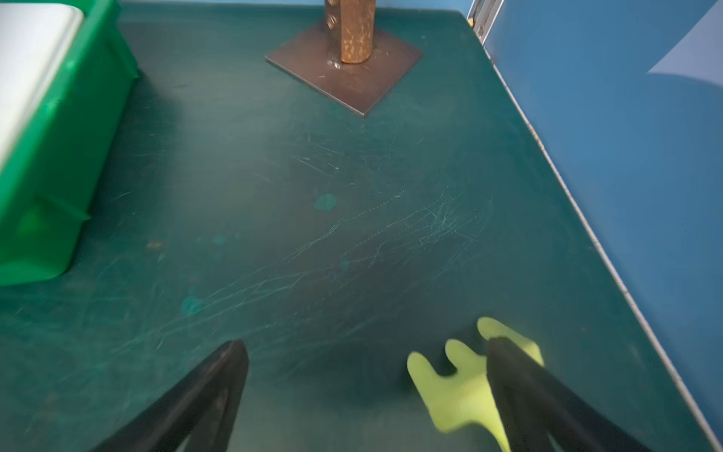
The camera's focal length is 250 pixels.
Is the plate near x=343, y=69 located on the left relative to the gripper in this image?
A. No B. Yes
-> B
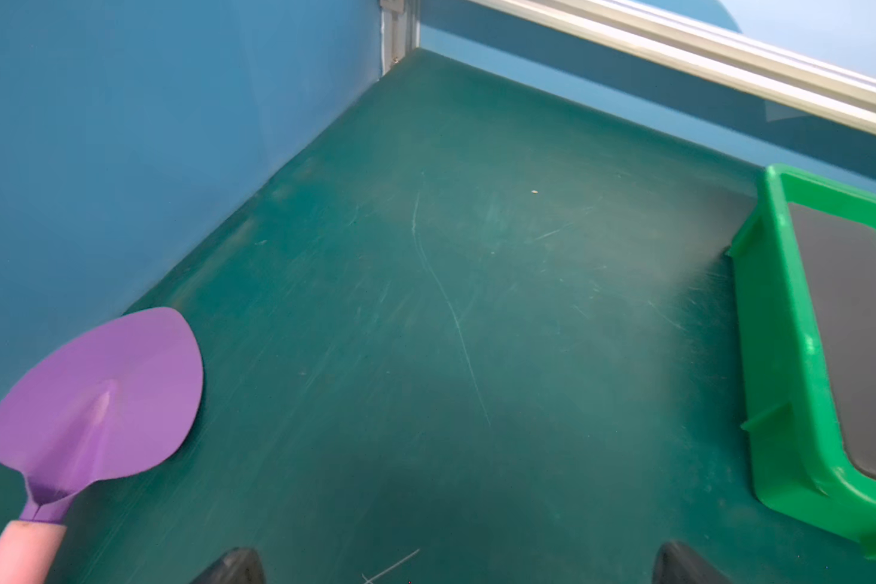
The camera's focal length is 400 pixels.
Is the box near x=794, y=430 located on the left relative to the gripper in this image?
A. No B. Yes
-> A
